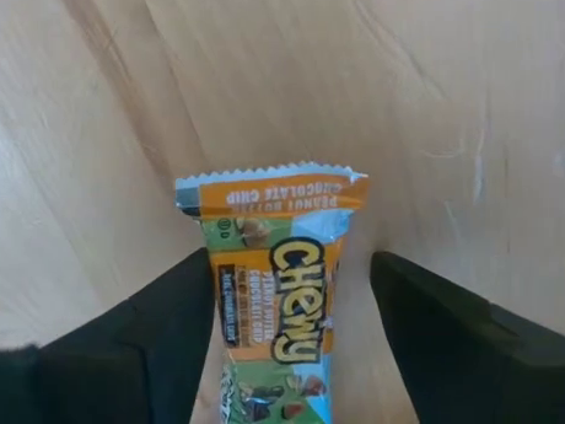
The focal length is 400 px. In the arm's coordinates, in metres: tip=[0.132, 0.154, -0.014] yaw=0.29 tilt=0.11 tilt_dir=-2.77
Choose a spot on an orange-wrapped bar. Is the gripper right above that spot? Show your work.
Orange-wrapped bar: at (276, 229)
Going straight down, the gripper lands at: (302, 272)
Error right in the image: about -0.006 m
Error up in the image: about 0.021 m
Image right, in the arm's axes = (cos(yaw), sin(yaw)) = (cos(0.29), sin(0.29)) = (0.958, 0.286)
Image up, in the arm's axes = (-sin(yaw), cos(yaw)) = (-0.286, 0.958)
Move = error right * image right + error up * image up = -0.006 * (0.958, 0.286) + 0.021 * (-0.286, 0.958) = (-0.012, 0.018) m
Goal = tip + move = (0.132, 0.154) + (-0.012, 0.018) = (0.120, 0.172) m
Distance to move = sqrt((-0.012)^2 + 0.018^2) = 0.022 m
Lined up (within 0.02 m)? 0.022 >= 0.02, so no
